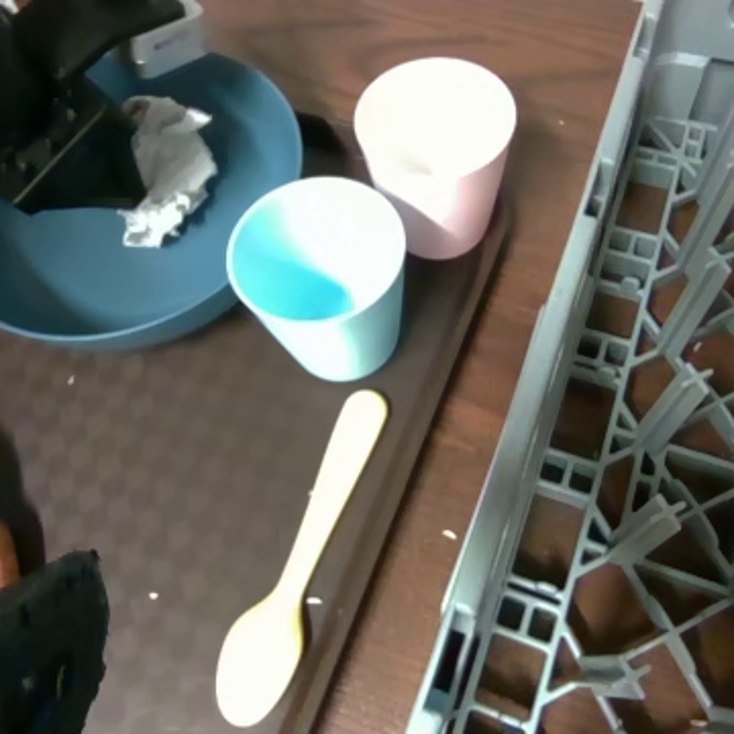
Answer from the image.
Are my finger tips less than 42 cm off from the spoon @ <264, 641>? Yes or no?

yes

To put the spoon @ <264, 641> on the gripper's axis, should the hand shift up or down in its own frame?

down

